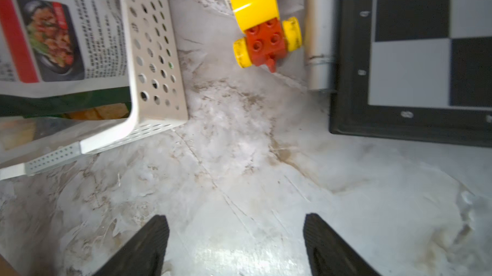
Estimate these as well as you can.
Q1. After releasing the yellow-red toy at (258,13), which way in the camera image should the wrist move to get to the cream packet at (35,28), right or left?
A1. left

Q2. From the camera's view, is the claim 'the cream packet at (35,28) is not left of the grey tube at (318,42)' mistaken?
A2. yes

Q3. If you counted objects on each side of the photo's vertical midline, which side's count, left or right, would leave out the basket at (154,42)?
A3. right

Q4. Is the chessboard at (431,42) farther from the left or right edge of the photo?
A4. left

